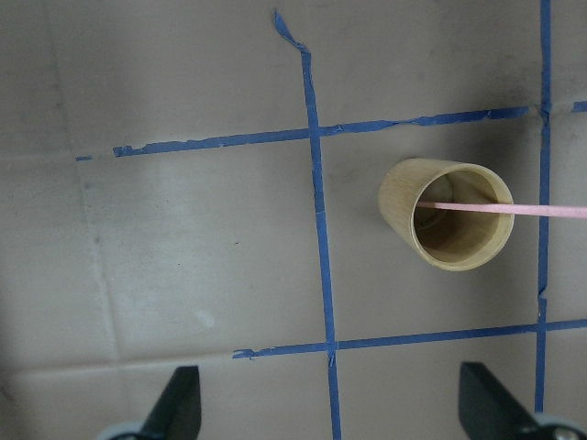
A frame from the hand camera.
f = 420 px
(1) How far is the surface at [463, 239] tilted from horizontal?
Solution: 89 deg
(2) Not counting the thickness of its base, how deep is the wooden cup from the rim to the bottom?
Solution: 11.6 centimetres
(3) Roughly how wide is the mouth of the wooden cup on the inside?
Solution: 7.5 centimetres
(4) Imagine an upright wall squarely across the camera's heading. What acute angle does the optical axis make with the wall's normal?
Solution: 78 deg
